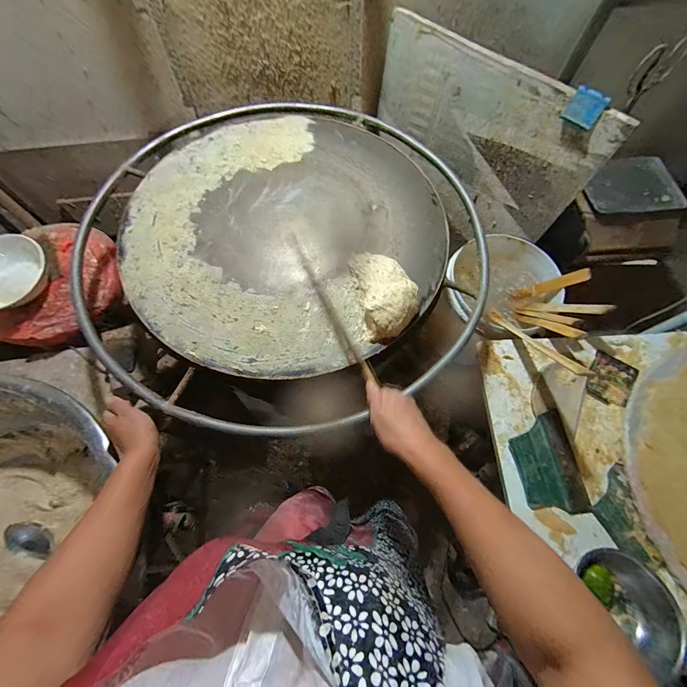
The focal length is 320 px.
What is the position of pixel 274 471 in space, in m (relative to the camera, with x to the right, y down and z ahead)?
(-0.275, 0.508, 1.266)

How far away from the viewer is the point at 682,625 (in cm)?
48.9

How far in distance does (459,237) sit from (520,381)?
0.569 m

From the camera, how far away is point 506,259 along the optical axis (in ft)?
2.954

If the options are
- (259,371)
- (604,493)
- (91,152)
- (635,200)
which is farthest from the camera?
(635,200)

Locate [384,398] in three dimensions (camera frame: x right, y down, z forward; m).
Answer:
(0.056, 0.074, 0.428)

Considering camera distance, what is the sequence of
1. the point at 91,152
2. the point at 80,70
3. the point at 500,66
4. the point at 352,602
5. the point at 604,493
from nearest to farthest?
the point at 352,602
the point at 604,493
the point at 500,66
the point at 80,70
the point at 91,152

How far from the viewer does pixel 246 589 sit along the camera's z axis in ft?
0.757

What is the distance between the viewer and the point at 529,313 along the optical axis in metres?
0.829

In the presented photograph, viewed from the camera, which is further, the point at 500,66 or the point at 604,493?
the point at 500,66

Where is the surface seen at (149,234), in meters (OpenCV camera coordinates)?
(-0.375, -0.211, 0.617)

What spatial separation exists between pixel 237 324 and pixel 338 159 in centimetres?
44.0

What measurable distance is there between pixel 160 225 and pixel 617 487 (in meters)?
1.035

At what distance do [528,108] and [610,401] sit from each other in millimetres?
680

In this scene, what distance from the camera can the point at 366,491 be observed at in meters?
1.219

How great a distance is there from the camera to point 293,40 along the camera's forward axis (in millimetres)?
793

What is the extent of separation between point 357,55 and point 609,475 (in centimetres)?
109.8

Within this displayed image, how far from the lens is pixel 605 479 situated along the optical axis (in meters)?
0.632

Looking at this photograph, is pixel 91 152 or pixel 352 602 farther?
pixel 91 152

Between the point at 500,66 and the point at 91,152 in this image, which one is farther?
the point at 91,152

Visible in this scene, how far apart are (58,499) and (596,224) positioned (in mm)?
1629

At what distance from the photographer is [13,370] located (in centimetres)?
73.9

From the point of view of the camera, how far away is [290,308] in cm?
56.8
